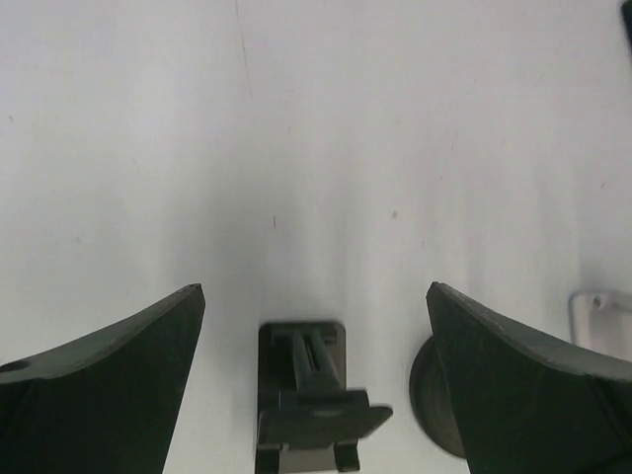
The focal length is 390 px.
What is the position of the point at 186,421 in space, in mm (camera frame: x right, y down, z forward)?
(-101, 137, 291)

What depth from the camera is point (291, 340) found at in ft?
0.968

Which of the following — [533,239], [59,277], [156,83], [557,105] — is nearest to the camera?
[59,277]

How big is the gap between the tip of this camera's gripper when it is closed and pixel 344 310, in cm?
17.8

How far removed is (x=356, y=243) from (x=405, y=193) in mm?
64

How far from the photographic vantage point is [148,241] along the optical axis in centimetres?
30.3

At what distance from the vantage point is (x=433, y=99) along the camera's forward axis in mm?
359

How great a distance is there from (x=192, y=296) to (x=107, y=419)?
0.058m

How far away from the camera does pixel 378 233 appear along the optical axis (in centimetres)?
33.4

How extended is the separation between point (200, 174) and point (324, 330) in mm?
161

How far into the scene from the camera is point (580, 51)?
15.45 inches

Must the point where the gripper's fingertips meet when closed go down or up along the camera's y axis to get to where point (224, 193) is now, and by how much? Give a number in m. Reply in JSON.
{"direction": "up", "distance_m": 0.057}

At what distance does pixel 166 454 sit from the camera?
0.384ft

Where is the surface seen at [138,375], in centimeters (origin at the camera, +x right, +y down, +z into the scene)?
(-4.7, 3.5, 10.0)

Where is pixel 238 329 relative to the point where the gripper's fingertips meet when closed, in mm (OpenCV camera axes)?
(-62, 53, 156)

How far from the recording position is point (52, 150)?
30.0cm

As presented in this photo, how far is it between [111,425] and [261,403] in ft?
0.729

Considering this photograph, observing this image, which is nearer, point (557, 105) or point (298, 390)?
point (298, 390)

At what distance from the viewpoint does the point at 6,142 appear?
0.295 metres

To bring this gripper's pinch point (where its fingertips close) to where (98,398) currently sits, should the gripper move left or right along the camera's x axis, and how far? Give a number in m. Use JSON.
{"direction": "left", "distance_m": 0.046}

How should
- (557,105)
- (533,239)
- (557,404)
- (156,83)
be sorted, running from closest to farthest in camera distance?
(557,404) < (156,83) < (533,239) < (557,105)

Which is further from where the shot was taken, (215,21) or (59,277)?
(215,21)

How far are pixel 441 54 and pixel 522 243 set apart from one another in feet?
0.637

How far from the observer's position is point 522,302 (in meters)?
0.347

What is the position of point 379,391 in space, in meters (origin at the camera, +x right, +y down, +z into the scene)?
(0.050, 0.125, 0.317)

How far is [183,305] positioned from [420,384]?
0.792ft

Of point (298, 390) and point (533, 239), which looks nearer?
point (298, 390)
